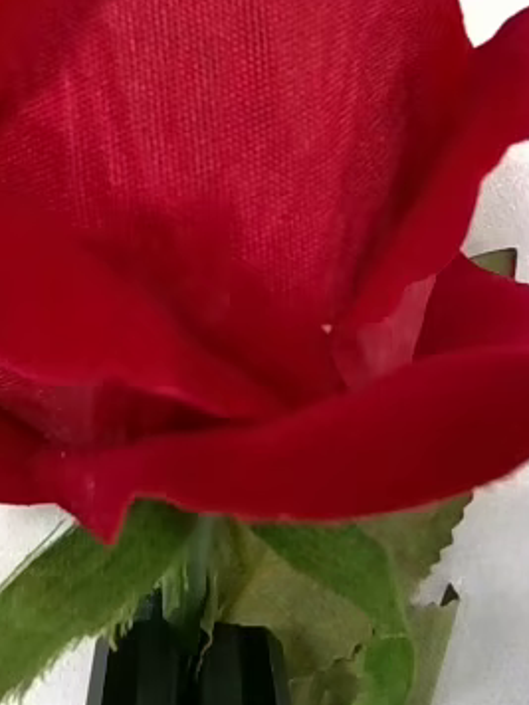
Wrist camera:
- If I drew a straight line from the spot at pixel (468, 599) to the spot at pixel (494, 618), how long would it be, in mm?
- 5 millimeters
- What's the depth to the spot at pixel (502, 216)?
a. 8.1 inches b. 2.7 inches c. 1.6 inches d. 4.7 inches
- d
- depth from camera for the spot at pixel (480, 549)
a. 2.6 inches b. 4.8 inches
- b
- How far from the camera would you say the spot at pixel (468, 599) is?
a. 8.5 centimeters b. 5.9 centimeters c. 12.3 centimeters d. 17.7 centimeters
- c
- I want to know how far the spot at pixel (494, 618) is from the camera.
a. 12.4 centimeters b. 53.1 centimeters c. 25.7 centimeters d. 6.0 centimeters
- a
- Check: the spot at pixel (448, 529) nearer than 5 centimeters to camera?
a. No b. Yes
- a
